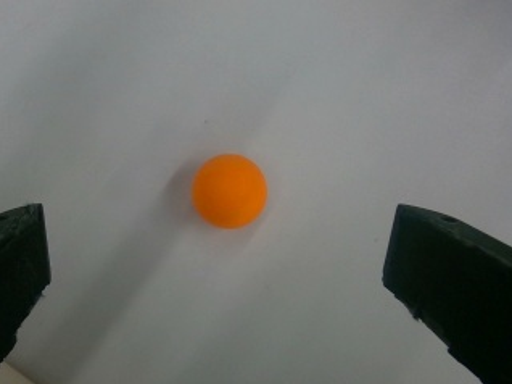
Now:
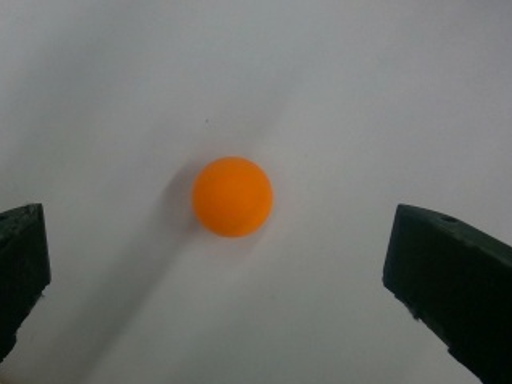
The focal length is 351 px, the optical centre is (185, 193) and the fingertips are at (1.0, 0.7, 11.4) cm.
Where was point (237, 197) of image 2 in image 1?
[233, 191]
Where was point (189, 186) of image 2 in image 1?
[188, 181]
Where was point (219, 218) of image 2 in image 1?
[217, 211]
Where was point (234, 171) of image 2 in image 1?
[231, 167]
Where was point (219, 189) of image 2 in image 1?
[217, 184]
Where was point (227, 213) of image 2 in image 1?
[224, 207]
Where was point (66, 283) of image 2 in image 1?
[64, 277]
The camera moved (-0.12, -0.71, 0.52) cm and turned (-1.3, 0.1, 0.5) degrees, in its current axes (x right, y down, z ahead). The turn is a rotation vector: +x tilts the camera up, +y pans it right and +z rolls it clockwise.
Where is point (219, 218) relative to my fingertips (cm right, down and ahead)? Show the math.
Match in image 1: (217, 211)
Lens distortion: small
Without the rotation = (217, 211) rotated by (1.3, -0.1, -0.5) degrees = (216, 203)
Disparity in y = 203 − 218 = -15 px
Pixels from centre = 203 − 193 = 10 px
Depth = (focal length × move down − pixels from centre × move ahead) ÷ disparity = (351 × (-0.71) − 10 × 0.52) ÷ (-15) = (-249.21 − 5.2) ÷ (-15) = -254.41 ÷ (-15) = 17.0 cm
Right of the camera = (x − centre x) × depth ÷ focal length = (219 − 185) × 17.0 ÷ 351 = 1.6 cm
Down from the camera = (y − centre y) × depth ÷ focal length = (218 − 193) × 17.0 ÷ 351 = 1.2 cm
From the fingertips = (right, down, depth) − fingertips = (1.6, 1.2, 17.0) − (1.0, 0.7, 11.4) = (0.6, 0.5, 5.6) cm
Between the fingers? no
